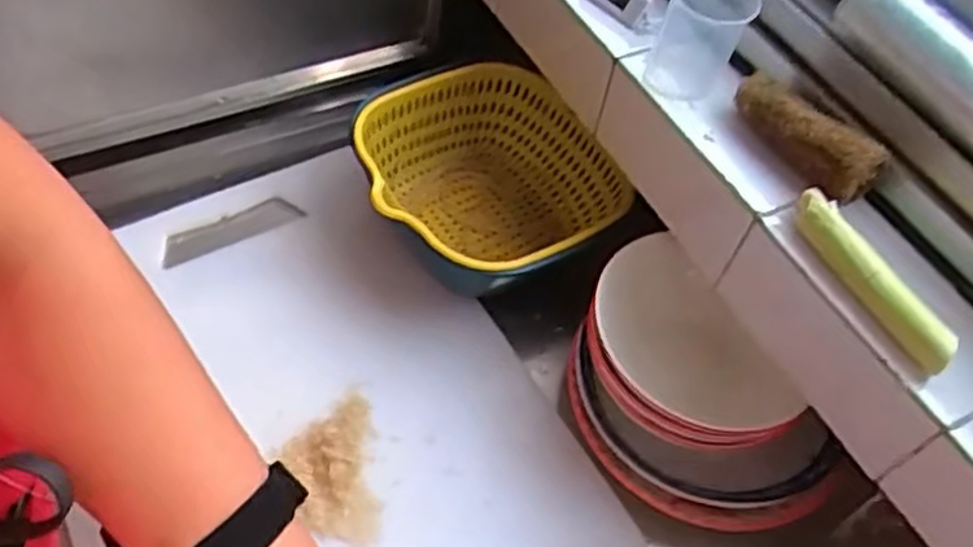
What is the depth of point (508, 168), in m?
0.654
